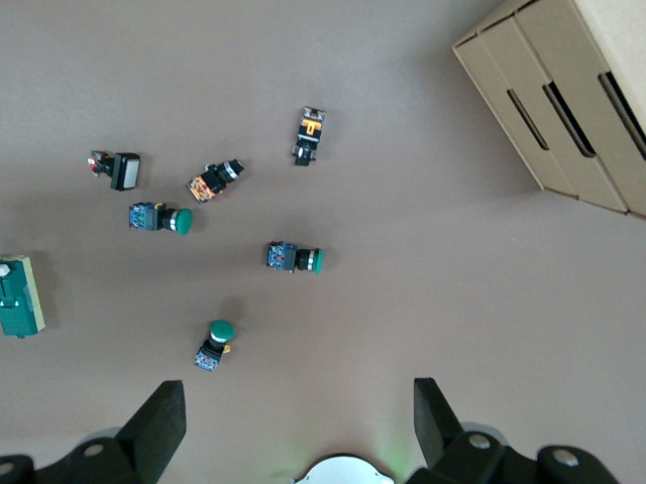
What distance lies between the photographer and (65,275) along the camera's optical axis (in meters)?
0.60

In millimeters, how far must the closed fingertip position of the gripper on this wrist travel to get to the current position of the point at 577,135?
380

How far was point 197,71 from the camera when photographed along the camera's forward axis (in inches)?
20.18

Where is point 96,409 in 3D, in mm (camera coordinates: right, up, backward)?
(-398, -290, -673)

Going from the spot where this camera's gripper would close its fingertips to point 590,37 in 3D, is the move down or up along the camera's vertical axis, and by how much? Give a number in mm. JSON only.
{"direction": "up", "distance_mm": 212}

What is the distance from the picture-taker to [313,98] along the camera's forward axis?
0.52m

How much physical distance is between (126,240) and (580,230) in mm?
682

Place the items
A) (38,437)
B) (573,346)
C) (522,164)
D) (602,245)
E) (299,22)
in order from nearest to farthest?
(299,22), (522,164), (602,245), (573,346), (38,437)

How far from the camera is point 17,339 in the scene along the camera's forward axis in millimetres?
630

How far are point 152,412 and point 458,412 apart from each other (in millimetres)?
673

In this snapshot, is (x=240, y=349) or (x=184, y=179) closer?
(x=184, y=179)

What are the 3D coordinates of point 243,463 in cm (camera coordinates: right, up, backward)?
(-15.0, -40.3, -71.0)

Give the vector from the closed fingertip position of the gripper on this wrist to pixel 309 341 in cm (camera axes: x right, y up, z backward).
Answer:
(-1.5, -9.9, -47.2)

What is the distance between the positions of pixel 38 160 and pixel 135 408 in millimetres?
430

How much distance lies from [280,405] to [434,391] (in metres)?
0.60

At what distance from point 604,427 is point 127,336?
0.84m

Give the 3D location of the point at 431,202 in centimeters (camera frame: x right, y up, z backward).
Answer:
(15.4, 6.0, -56.9)

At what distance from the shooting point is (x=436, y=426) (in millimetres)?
116

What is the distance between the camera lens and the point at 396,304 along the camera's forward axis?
24.31 inches

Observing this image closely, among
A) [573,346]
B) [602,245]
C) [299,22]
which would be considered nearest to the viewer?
[299,22]

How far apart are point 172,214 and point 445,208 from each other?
0.39 meters

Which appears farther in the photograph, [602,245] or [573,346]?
[573,346]

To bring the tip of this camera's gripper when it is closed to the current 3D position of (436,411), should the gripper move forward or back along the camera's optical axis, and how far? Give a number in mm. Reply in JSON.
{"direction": "back", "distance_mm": 42}

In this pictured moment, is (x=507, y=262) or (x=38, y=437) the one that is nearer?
(x=507, y=262)

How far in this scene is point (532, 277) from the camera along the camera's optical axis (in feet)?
1.99

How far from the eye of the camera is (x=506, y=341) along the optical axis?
0.64 meters

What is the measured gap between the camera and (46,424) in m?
0.68
